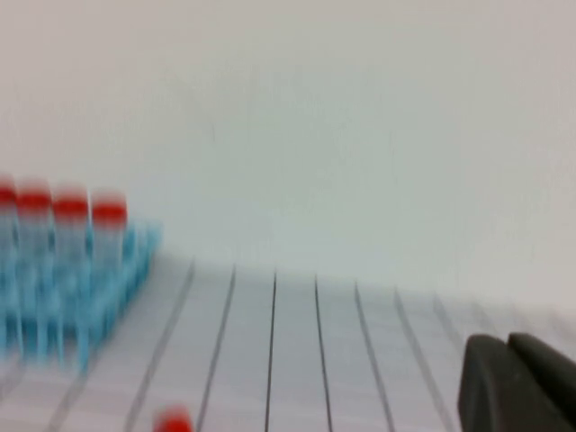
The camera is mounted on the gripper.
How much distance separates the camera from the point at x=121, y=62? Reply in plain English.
About 57.0 centimetres.
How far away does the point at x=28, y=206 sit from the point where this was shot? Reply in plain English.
The point at x=28, y=206 sits about 50.3 centimetres away.
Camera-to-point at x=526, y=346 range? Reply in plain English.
I'd say 10.5 centimetres.
